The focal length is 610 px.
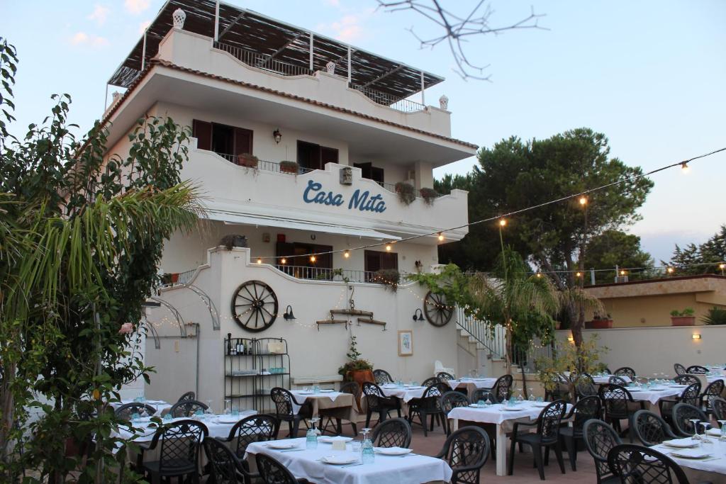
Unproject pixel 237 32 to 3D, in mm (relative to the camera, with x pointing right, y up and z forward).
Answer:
(-3552, 5937, 17453)

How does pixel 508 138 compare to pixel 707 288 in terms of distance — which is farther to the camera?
pixel 508 138

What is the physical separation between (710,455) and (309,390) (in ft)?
25.4

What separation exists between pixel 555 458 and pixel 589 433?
3.38m

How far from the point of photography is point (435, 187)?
27203 mm

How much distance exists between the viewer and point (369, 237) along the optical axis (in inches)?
662

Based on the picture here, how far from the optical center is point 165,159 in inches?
237

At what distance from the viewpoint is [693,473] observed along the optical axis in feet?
16.9

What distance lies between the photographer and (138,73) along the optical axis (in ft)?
63.5

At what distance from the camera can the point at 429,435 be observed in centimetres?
1155

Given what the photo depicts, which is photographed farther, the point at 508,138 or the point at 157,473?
the point at 508,138

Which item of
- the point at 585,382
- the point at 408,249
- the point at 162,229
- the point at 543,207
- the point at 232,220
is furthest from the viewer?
the point at 543,207

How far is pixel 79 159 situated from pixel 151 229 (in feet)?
4.03

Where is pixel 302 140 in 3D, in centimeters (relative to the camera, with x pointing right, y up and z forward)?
(-175, 293, 1777)

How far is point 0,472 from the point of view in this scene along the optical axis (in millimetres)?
4574

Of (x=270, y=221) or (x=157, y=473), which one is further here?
(x=270, y=221)

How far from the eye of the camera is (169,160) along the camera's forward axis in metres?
6.84

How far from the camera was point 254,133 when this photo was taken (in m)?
16.7

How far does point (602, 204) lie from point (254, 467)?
1977cm

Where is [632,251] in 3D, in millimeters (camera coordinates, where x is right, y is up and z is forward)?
(11299, -416, 25750)

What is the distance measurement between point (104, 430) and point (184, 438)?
2.85m

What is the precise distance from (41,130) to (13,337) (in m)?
2.04

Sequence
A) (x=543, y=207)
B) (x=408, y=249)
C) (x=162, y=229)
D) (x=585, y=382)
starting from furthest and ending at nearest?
1. (x=543, y=207)
2. (x=408, y=249)
3. (x=585, y=382)
4. (x=162, y=229)
